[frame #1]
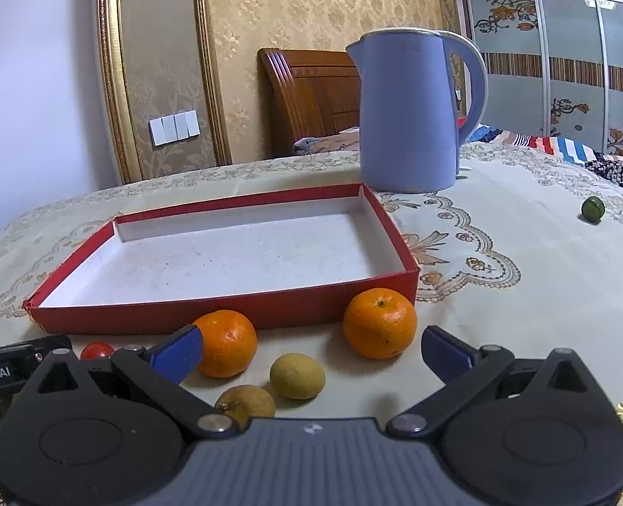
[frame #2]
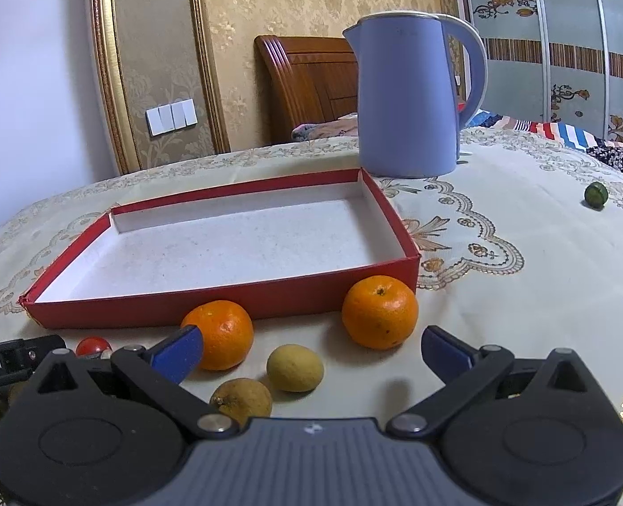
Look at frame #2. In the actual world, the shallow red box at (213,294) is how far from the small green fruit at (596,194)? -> 43.3 centimetres
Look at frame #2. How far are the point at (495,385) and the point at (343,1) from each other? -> 190.8 centimetres
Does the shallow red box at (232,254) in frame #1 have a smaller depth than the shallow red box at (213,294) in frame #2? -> no
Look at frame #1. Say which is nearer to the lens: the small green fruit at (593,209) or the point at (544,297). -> the point at (544,297)
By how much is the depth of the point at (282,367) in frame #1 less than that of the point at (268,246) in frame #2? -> 13.4 centimetres
